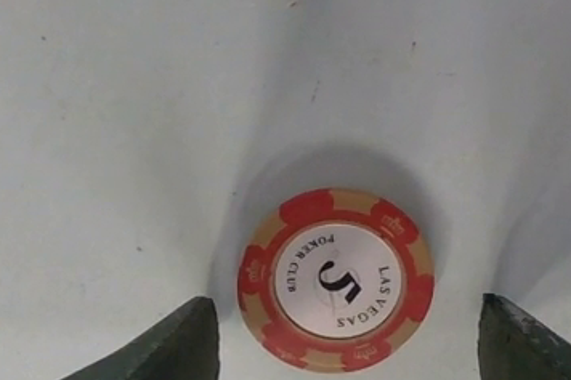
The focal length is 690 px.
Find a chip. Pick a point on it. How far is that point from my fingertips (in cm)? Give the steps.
Where the fingertips would meet: pixel (347, 309), depth ≈ 14.9 cm
Chip: pixel (337, 266), depth ≈ 14.3 cm
Ahead = object depth - fingertip depth = 14.3 - 14.9 = -0.6 cm
Right of the fingertips ≈ -0.2 cm
Down from the fingertips ≈ -1.0 cm
Distance = √(ahead² + right² + down²) = √((-0.6)² + (-0.2)² + (-1.0)²) = 1.2 cm
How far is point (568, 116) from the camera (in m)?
0.136
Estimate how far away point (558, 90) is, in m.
0.134
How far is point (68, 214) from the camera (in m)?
0.144
